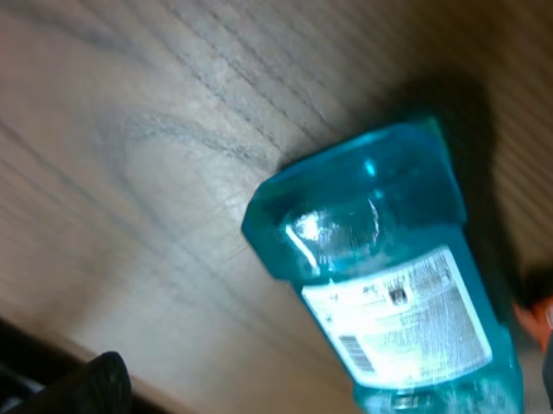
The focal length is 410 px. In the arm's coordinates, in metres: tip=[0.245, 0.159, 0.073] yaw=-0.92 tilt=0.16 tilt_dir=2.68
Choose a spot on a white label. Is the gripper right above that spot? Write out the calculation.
White label: at (397, 318)
Spot straight below the gripper: (343, 267)
Gap right in the picture: about 0.019 m
Gap up in the picture: about -0.020 m
Picture right, in the arm's axes = (cos(yaw), sin(yaw)) = (cos(-0.92), sin(-0.92)) = (0.606, -0.796)
Picture up, in the arm's axes = (-sin(yaw), cos(yaw)) = (0.796, 0.606)
Move = gap right * picture right + gap up * picture up = 0.019 * (0.606, -0.796) + (-0.020) * (0.796, 0.606) = (-0.004, -0.027) m
Goal = tip + move = (0.245, 0.159) + (-0.004, -0.027) = (0.241, 0.132) m
Distance to move = sqrt((-0.004)^2 + (-0.027)^2) = 0.027 m
Lined up (within 0.02 m)? 0.027 >= 0.02, so no
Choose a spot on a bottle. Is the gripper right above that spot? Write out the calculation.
Bottle: at (356, 217)
Spot straight below the gripper: (343, 267)
Gap right in the picture: about 0.003 m
Gap up in the picture: about 0.019 m
Picture right, in the arm's axes = (cos(yaw), sin(yaw)) = (cos(-0.92), sin(-0.92)) = (0.606, -0.796)
Picture up, in the arm's axes = (-sin(yaw), cos(yaw)) = (0.796, 0.606)
Move = gap right * picture right + gap up * picture up = 0.003 * (0.606, -0.796) + 0.019 * (0.796, 0.606) = (0.017, 0.009) m
Goal = tip + move = (0.245, 0.159) + (0.017, 0.009) = (0.262, 0.168) m
Distance to move = sqrt(0.017^2 + 0.009^2) = 0.019 m
Lined up (within 0.02 m)? 0.019 < 0.02, so yes
